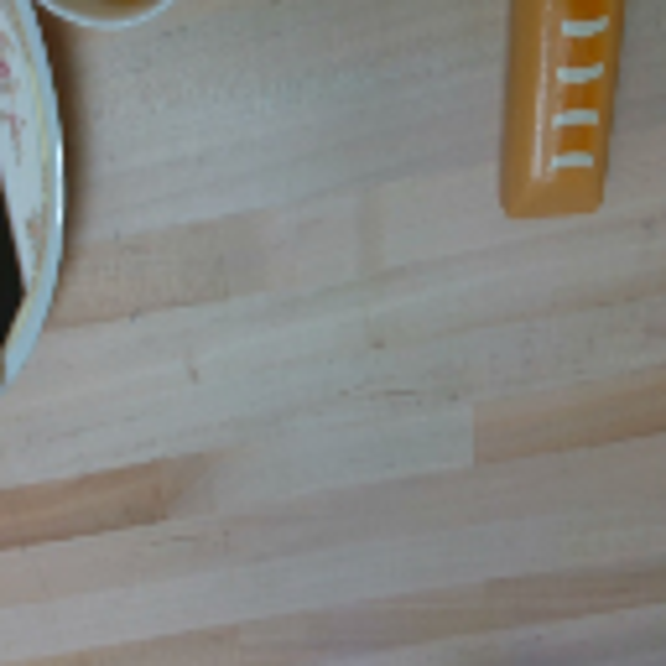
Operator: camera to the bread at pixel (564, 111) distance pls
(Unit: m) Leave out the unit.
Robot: 0.306
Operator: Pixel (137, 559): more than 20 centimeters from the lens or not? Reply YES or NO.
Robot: YES
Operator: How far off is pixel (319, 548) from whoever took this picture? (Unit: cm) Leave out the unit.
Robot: 42.7
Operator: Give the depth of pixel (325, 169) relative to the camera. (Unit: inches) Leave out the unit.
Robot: 13.3
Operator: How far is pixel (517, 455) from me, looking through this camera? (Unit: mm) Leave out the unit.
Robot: 401
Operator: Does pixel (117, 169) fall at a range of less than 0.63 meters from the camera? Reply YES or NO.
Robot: YES
